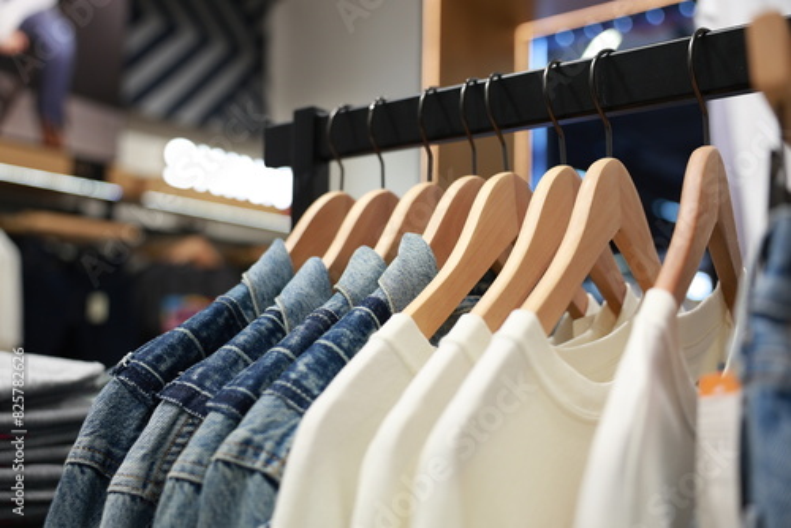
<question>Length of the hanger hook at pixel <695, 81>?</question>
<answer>Roughly 9.7 centimetres.</answer>
